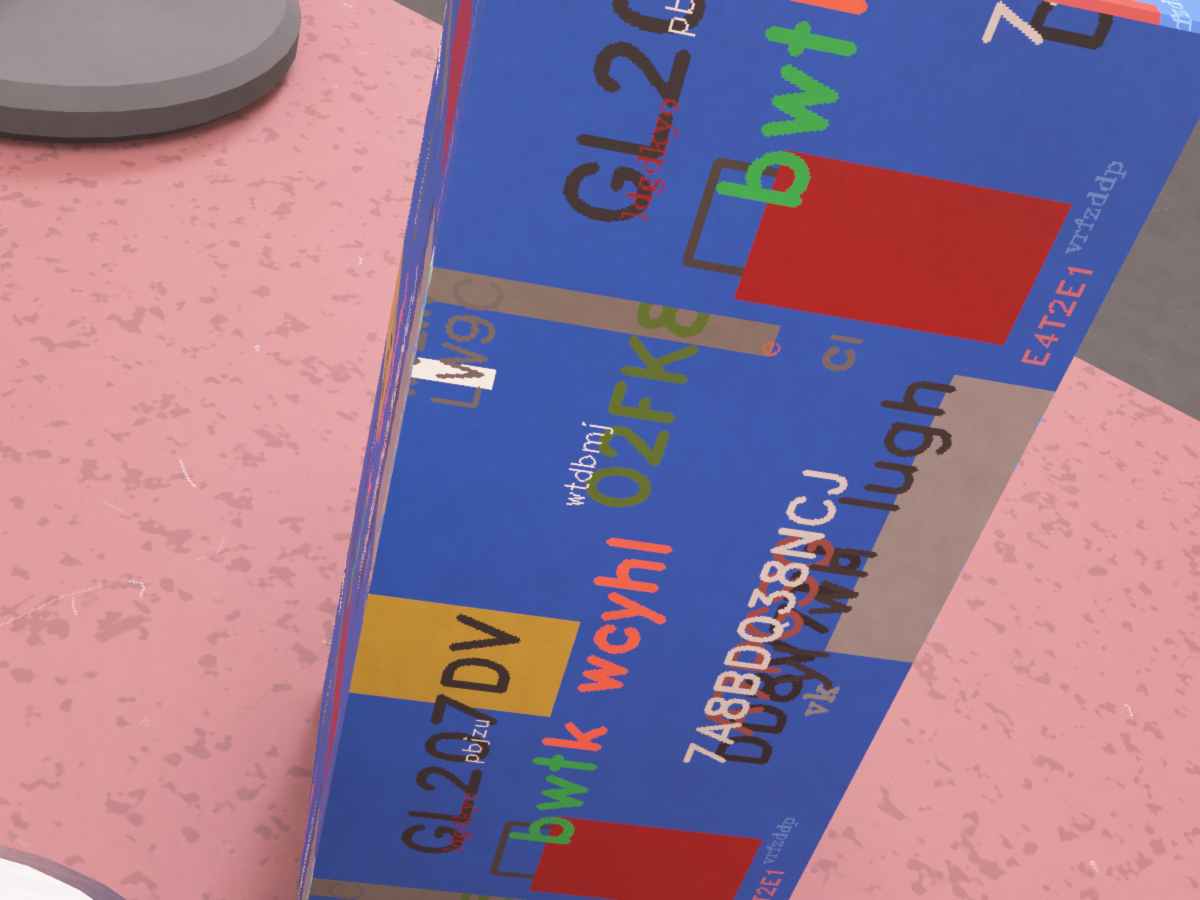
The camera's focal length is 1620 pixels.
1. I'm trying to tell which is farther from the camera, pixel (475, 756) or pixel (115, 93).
pixel (115, 93)
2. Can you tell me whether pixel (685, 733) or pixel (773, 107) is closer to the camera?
pixel (773, 107)
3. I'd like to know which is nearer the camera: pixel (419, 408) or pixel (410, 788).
pixel (419, 408)
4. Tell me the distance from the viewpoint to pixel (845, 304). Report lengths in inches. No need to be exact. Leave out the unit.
7
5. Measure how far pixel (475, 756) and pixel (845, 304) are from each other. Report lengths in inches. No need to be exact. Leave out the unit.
3
